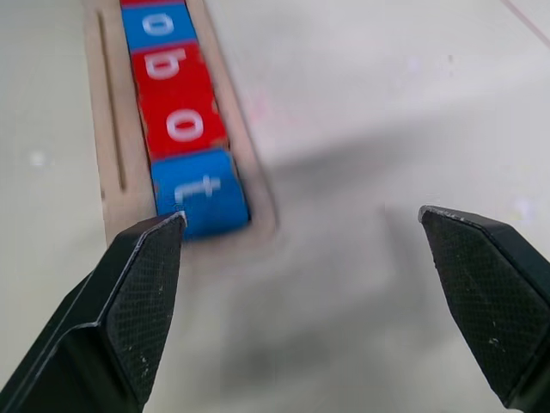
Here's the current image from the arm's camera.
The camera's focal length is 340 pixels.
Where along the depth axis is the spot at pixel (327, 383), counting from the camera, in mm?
~106 mm
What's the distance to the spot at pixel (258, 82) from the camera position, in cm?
~15.9 cm
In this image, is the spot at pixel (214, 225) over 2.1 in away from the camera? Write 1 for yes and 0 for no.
1
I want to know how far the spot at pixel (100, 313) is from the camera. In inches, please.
~2.3 in
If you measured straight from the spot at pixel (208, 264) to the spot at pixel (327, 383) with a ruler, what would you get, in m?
~0.055 m
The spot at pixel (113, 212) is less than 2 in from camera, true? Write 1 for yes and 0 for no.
0
